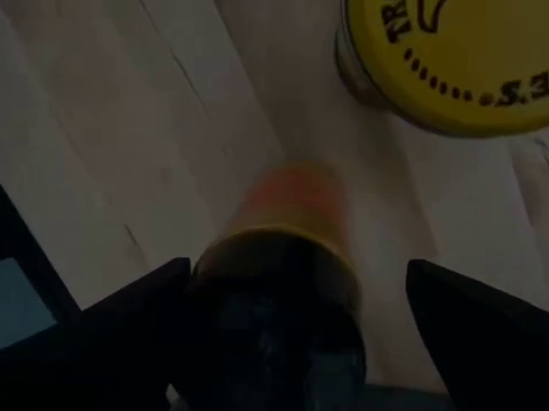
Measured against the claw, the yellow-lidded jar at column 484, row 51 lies right.
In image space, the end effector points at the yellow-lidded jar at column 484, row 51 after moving up.
